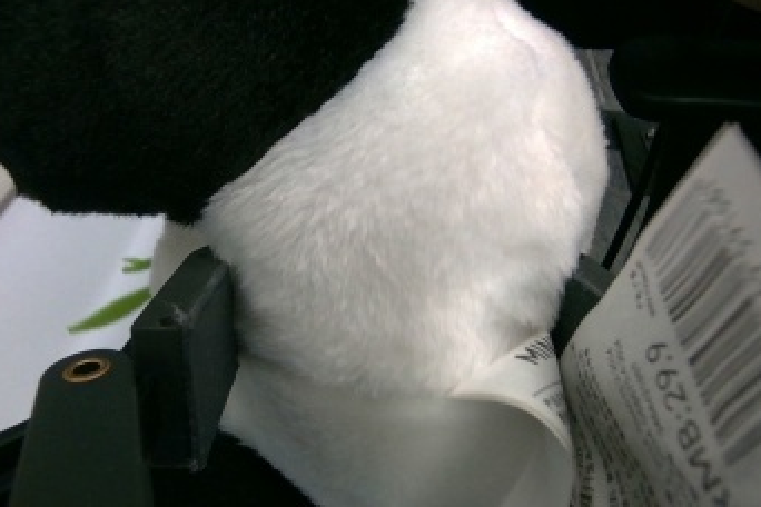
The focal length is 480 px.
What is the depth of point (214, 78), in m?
0.089
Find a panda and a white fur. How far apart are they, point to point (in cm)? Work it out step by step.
Panda: pixel (346, 118), depth: about 9.2 cm
White fur: pixel (397, 232), depth: about 8.3 cm
Gap across the image: about 2.3 cm
Depth gap = 9.2 - 8.3 = 0.9 cm
Straight-line distance = sqrt(gap across the image^2 + depth gap^2) = sqrt(2.3^2 + 0.9^2) = 2.5 cm
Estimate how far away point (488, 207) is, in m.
0.084
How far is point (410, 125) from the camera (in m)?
0.087
